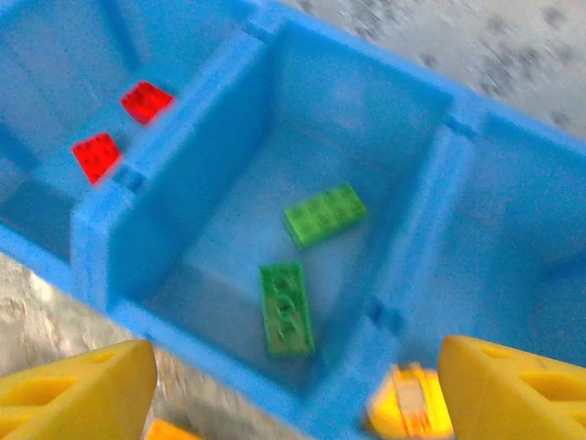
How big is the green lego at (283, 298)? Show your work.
Real span ≈ 6.4 cm
Opposite edges: (278, 264), (292, 353)
Span in pixels = √((292 - 278)² + (353 - 264)²) = 90 px
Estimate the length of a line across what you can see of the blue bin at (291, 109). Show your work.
Real span ≈ 23.7 cm
Opposite edges: (229, 384), (383, 52)
Span in pixels = √((383 - 229)² + (384 - 52)²) = 366 px
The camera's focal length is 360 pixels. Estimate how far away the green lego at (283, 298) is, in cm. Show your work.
Distance from the camera = focal length · real span / span in pixels = 360 · 6.4 / 90 = 25.6 cm
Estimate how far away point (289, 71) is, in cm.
28.9
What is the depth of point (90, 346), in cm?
25.7
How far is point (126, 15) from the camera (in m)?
0.315
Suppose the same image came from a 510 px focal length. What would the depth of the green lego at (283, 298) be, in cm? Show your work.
Distance from the camera = focal length · real span / span in pixels = 510 · 6.4 / 90 = 36.3 cm
